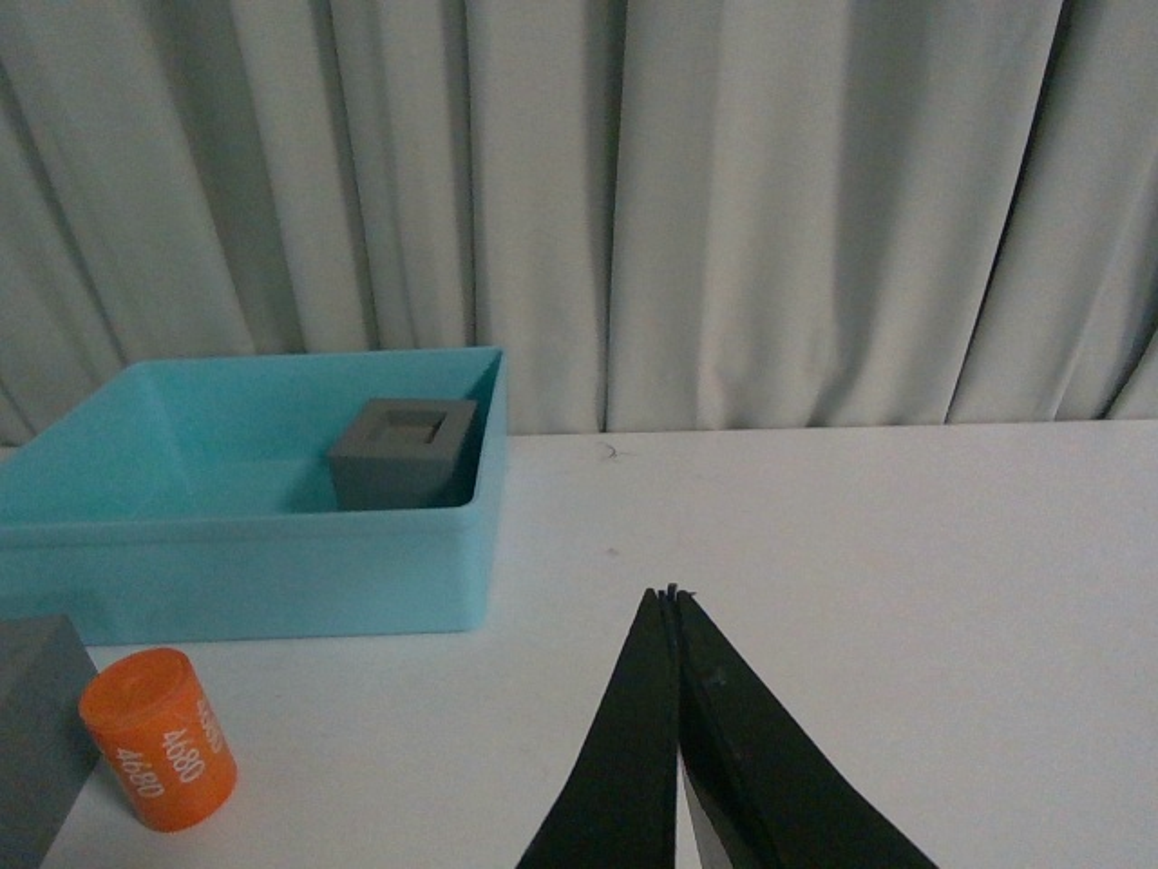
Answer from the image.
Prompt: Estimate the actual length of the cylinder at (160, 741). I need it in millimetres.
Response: 92 millimeters

